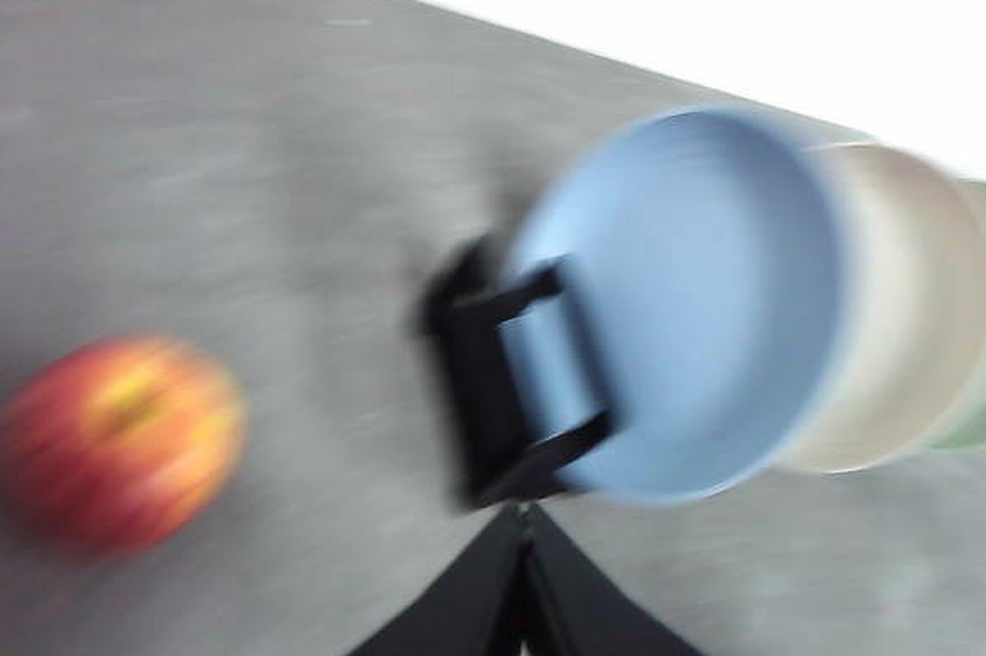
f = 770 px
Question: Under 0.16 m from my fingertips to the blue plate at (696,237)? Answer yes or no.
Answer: No.

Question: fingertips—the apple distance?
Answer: 0.204 m.

